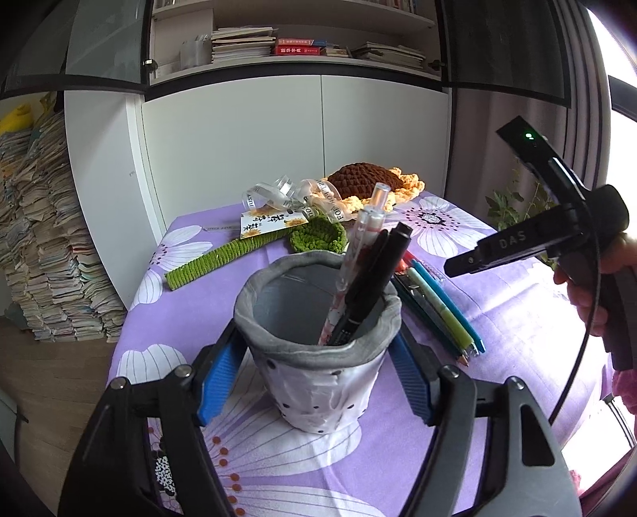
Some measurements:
Tell me how far into the scene the spot at pixel [172, 166] sits, measured from the camera. (in cm) A rough figure will do. 55
Tell me how far into the scene the spot at pixel [145, 340] sits, measured from the camera. (in cm) A rough figure will do. 19
Tell me how far into the scene the spot at pixel [301, 329] sits, measured from the camera. (in cm) A rough figure will do. 14
Tell me how far into the scene the spot at pixel [245, 228] sits, measured from the camera. (in cm) A rough figure will do. 32
Tell me how far into the scene the spot at pixel [476, 308] sits, measured from the camera. (in cm) A rough figure will do. 21
Tell me how far into the scene the spot at pixel [380, 150] sits, measured from the camera. (in cm) A rough figure will do. 73
